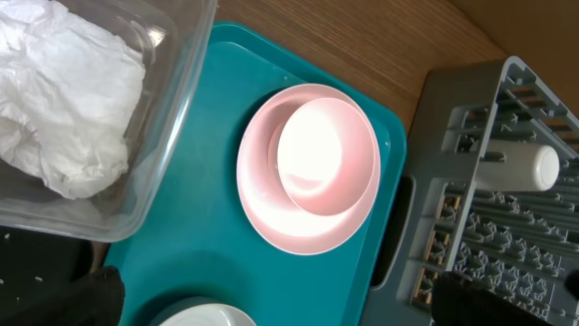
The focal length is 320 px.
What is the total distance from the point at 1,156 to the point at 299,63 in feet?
0.88

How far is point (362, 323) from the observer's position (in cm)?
41.1

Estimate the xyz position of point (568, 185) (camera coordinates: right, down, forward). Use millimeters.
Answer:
(530, 44, 625)

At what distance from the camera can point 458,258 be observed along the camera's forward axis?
49.2 centimetres

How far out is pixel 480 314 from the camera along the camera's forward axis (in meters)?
0.07

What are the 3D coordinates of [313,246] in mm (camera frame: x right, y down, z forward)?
(27, 96, 372)

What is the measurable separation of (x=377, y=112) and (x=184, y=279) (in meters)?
0.29

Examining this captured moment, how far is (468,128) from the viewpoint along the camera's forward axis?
1.268ft

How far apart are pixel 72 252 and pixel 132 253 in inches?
1.85

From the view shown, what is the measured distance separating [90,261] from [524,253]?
659 millimetres

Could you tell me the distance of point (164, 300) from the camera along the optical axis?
11.97 inches

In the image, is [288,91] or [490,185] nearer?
[288,91]

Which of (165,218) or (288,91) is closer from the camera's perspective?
(165,218)

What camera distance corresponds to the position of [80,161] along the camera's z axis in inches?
9.47

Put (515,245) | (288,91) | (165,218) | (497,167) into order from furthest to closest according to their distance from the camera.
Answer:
(515,245)
(497,167)
(288,91)
(165,218)

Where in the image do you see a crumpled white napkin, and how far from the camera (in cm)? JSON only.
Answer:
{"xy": [54, 89], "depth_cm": 22.7}

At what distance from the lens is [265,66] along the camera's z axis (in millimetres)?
345

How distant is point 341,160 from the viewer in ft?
1.29
